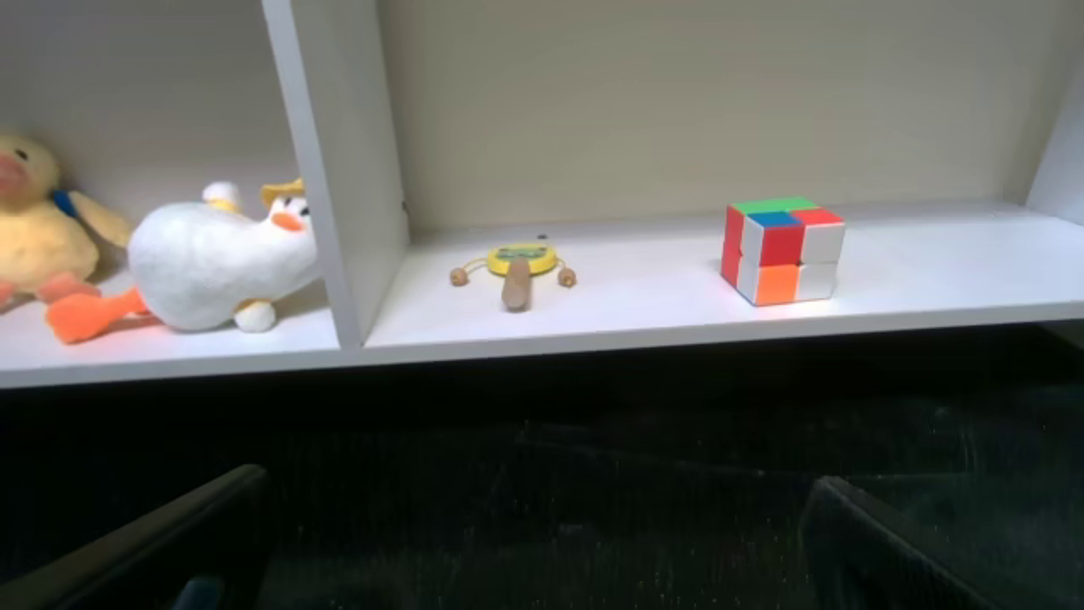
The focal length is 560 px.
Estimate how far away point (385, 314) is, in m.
0.360
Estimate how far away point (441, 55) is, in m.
0.408
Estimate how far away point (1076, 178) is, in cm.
42.6
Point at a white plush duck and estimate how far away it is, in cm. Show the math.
Pixel: (221, 263)
Endpoints: (177, 204), (184, 329)
Size in pixels = √((184 - 177)² + (329 - 204)²) = 125 px
Real size ≈ 7.2 cm
Distance from the camera = focal length × real size / size in pixels = 560 × 7.2 / 125 = 32.3 cm
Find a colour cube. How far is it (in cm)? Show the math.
Pixel: (785, 234)
Endpoints: (724, 251), (840, 251)
Size in pixels = 840 - 724 = 116 px
Real size ≈ 6.7 cm
Distance from the camera = focal length × real size / size in pixels = 560 × 6.7 / 116 = 32.3 cm
